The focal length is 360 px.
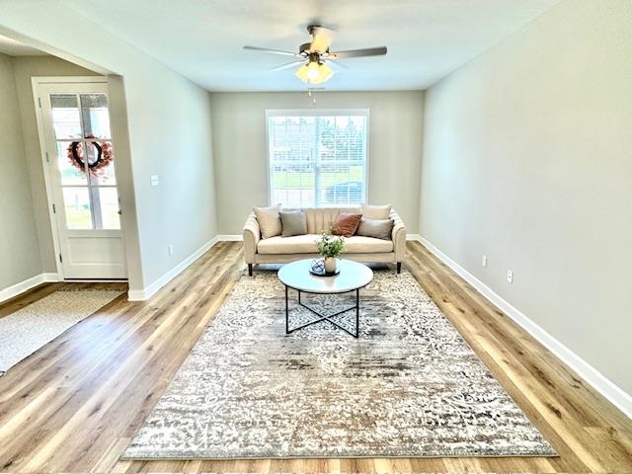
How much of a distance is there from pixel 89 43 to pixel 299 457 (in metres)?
3.51

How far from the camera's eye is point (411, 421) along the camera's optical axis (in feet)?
6.55

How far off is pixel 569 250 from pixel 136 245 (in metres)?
3.93

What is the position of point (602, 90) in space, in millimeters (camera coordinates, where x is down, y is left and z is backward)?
(-931, -1820, -2262)

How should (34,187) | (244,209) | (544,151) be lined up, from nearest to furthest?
(544,151) → (34,187) → (244,209)

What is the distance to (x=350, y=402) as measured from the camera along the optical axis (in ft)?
7.07

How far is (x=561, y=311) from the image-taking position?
105 inches

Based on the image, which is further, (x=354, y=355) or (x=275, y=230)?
(x=275, y=230)

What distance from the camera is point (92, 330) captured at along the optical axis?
3174 mm

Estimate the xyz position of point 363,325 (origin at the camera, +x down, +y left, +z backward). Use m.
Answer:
(0.79, -0.43, -3.18)

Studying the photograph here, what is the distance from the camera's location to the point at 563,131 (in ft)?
8.69

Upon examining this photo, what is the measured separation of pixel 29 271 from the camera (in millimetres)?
4258

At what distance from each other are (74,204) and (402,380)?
4.19 metres

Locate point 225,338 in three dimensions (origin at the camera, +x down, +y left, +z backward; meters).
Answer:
(0.85, 0.76, -2.98)

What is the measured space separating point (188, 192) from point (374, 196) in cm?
323

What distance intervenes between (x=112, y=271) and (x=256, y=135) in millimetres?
3302

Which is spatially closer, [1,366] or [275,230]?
[1,366]

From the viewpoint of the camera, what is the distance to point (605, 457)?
1749 mm

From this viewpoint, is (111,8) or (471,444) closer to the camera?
(471,444)

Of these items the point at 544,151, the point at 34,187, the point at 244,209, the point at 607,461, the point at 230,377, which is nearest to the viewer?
the point at 607,461

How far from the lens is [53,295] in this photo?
13.1 ft

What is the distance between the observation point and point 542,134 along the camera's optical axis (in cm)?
290

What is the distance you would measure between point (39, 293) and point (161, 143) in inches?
86.6
